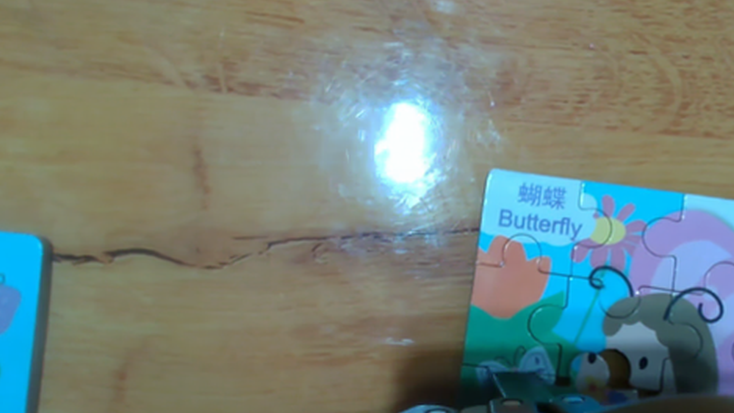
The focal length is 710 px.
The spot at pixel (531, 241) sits 21 centimeters from the camera.
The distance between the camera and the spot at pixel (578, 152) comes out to 22 centimeters.
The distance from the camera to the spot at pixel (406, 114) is 22 centimeters.
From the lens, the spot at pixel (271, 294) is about 22 centimeters away.
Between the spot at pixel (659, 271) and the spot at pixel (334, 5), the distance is 13 centimeters.
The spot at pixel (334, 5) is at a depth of 22 centimeters.
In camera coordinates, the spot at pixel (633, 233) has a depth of 21 centimeters.
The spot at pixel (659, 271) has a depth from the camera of 21 centimeters.
